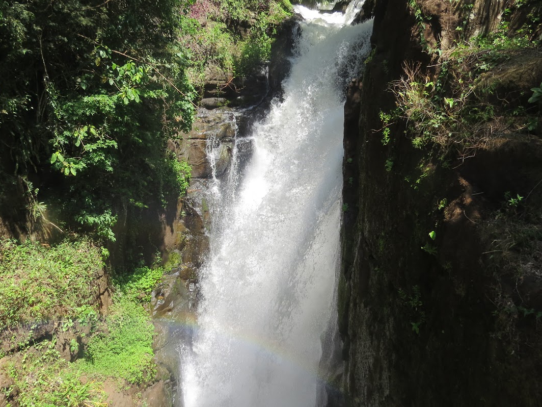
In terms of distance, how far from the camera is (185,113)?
8.43 m

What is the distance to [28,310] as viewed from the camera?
18.6ft

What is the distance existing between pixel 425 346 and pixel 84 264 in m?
6.46

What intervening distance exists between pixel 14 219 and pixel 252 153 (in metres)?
6.96

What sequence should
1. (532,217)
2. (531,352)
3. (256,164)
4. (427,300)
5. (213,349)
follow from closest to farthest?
(531,352) < (532,217) < (427,300) < (213,349) < (256,164)

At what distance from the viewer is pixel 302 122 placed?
11.5m

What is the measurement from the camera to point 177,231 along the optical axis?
1011 centimetres

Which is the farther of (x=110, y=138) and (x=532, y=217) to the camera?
(x=110, y=138)

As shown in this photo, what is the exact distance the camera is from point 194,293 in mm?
9572

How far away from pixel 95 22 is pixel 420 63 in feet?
18.6

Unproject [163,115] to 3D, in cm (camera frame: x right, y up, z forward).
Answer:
(-261, 214, 800)

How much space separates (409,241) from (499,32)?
10.2ft

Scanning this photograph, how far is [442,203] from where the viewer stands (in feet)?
12.7

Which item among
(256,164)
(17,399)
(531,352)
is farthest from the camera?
(256,164)

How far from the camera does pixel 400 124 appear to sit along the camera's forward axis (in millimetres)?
5111

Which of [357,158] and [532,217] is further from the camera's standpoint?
[357,158]

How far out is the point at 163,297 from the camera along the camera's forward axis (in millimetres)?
9031

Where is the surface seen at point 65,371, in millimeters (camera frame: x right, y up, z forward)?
(-3699, -3010, 6027)

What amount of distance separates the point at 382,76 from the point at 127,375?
25.8ft

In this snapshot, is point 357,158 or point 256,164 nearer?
point 357,158

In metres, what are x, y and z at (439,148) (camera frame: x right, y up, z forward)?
(2.13, 0.70, 4.13)

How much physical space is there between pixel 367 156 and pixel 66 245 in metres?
6.33

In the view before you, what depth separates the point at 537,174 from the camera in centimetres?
317
